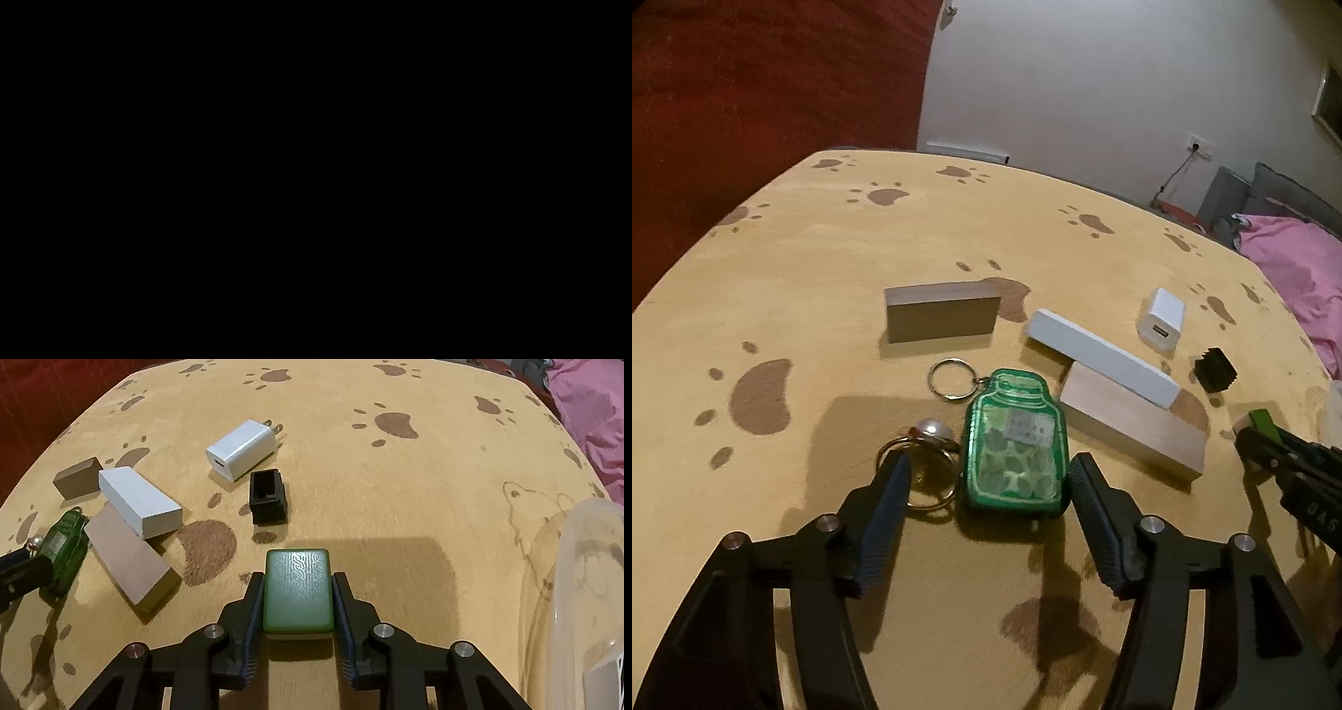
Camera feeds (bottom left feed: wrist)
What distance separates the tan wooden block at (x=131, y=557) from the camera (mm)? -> It's roughly 130 mm from the lens.
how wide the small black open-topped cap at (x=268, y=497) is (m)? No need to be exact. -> Around 0.02 m, I'd say.
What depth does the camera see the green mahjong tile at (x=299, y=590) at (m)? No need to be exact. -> About 0.10 m.
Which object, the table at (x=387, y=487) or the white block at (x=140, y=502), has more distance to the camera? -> The table is further away.
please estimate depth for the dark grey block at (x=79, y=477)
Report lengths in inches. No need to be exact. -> The dark grey block at (x=79, y=477) sits about 7 in away.
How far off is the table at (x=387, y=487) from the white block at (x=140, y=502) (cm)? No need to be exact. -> Close to 16 cm.
